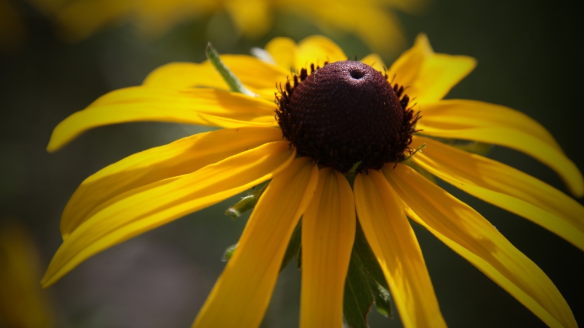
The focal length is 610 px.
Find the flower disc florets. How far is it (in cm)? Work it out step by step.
Position in the image: (346, 117)
Edge pixels: (276, 99), (413, 132)
Size in the image = sqrt((413 - 276)**2 + (132 - 99)**2) = 141 px
Actual size ~ 1.8 cm
Distance from the camera = focal length * actual size / size in the image = 610 * 1.8 / 141 = 7.8 cm
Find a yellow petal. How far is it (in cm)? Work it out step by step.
Position in the image: (165, 204)
Edge pixels: (42, 278), (288, 148)
Size in the image = sqrt((288 - 42)**2 + (278 - 148)**2) = 278 px
Actual size ~ 3.2 cm
Distance from the camera = focal length * actual size / size in the image = 610 * 3.2 / 278 = 7.0 cm
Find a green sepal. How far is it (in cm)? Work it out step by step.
Position in the image: (364, 285)
Edge pixels: (358, 222), (365, 327)
Size in the image = sqrt((365 - 358)**2 + (327 - 222)**2) = 105 px
Actual size ~ 1.3 cm
Distance from the camera = focal length * actual size / size in the image = 610 * 1.3 / 105 = 7.6 cm
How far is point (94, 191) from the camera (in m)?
0.073
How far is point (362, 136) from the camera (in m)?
0.078
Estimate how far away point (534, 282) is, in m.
0.071
